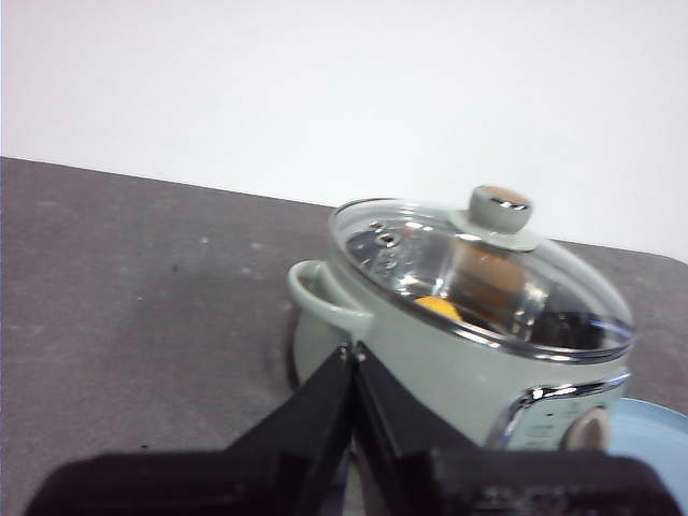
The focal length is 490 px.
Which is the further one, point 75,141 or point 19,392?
point 75,141

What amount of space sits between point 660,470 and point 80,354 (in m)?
0.485

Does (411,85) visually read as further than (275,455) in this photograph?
Yes

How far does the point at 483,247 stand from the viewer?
35.6 centimetres

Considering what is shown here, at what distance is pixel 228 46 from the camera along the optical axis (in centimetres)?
71.3

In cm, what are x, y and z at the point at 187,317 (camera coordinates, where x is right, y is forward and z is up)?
(-15.5, 46.2, -5.6)

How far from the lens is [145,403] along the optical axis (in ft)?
1.164

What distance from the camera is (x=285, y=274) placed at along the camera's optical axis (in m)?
0.587

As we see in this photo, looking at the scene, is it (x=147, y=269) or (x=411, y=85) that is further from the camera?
(x=411, y=85)

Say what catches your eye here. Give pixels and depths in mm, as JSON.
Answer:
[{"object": "steamer", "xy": [452, 344], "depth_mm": 280}]

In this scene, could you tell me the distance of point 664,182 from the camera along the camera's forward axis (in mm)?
998

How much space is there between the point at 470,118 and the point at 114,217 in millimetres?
585

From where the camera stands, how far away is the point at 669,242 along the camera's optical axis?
3.549 feet

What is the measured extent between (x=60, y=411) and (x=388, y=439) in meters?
0.328

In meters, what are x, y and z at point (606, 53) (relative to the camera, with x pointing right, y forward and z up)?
(0.433, 0.833, 0.350)

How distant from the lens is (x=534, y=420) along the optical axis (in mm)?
287

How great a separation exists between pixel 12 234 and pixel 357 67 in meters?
0.523

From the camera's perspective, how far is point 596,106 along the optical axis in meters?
0.882
